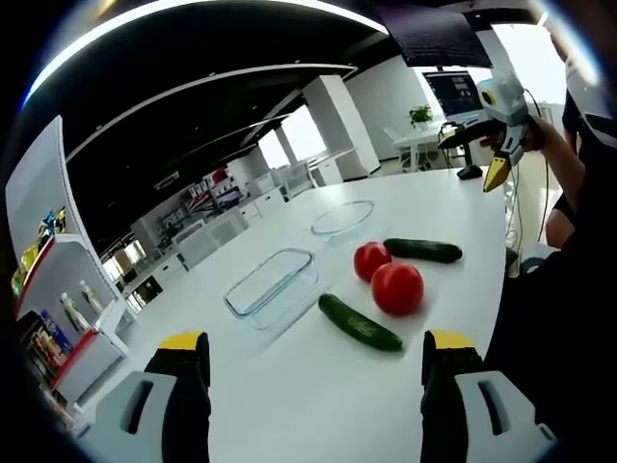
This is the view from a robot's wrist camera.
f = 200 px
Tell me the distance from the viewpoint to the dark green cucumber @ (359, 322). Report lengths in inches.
Around 9.3 inches.
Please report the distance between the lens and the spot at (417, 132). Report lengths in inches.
I'd estimate 84.4 inches.
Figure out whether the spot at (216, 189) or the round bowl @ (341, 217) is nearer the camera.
It's the round bowl @ (341, 217).
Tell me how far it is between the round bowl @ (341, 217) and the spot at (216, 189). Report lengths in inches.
Best guess: 244.4 inches.
